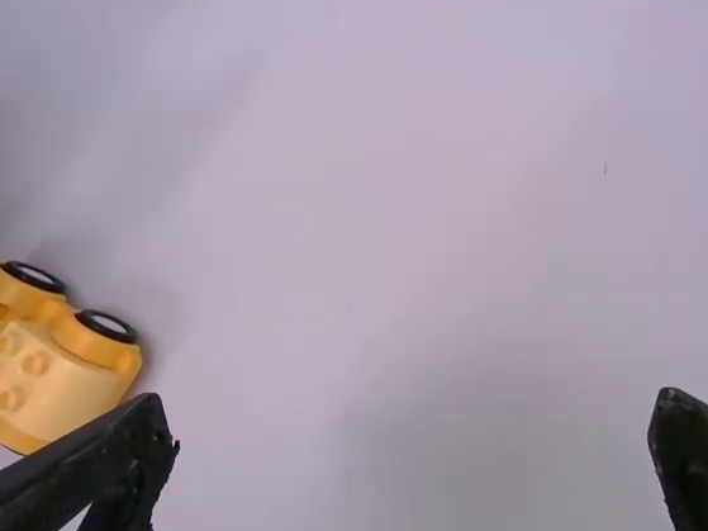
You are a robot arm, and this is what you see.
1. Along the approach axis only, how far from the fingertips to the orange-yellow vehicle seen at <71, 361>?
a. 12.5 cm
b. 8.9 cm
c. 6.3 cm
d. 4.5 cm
b. 8.9 cm
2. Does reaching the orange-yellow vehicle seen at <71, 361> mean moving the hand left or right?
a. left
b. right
a. left
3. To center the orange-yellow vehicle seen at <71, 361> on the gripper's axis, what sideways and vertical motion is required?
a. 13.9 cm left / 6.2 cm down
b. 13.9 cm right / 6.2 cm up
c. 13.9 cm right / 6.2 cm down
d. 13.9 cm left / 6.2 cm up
a. 13.9 cm left / 6.2 cm down
